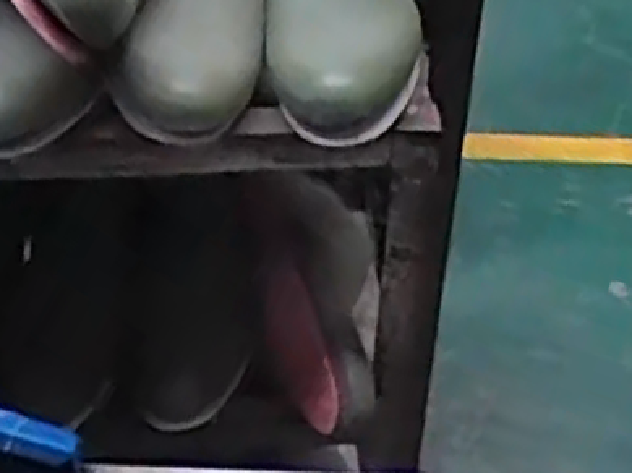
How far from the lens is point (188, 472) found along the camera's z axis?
0.674m

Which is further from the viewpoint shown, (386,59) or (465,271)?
(465,271)

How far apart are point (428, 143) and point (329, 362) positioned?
177 millimetres

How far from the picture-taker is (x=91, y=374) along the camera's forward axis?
0.787 meters

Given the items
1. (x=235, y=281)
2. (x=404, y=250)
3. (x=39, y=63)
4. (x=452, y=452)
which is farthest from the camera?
(x=452, y=452)

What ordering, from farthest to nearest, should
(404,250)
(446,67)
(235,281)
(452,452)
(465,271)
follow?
1. (465,271)
2. (452,452)
3. (446,67)
4. (235,281)
5. (404,250)

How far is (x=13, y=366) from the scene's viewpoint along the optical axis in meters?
0.784

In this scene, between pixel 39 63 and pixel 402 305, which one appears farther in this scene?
pixel 402 305

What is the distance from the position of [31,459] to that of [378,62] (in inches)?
12.07

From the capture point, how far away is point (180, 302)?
0.763 meters

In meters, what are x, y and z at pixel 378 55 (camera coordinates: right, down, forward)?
(0.034, -0.100, 0.596)

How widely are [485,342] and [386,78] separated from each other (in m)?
1.499

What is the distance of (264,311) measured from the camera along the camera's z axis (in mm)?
753

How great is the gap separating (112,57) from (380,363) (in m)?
0.277

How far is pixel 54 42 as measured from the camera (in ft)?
1.732

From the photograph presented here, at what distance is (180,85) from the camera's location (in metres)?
0.576

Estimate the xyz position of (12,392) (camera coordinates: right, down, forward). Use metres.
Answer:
(-0.217, 0.111, 0.788)

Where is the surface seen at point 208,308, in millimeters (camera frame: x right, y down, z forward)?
(-75, 50, 761)

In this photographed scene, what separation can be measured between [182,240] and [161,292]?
46 millimetres

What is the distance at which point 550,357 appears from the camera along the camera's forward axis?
2025mm

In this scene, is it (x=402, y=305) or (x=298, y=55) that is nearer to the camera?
(x=298, y=55)

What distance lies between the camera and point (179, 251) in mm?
744

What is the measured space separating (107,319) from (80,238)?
0.208 ft
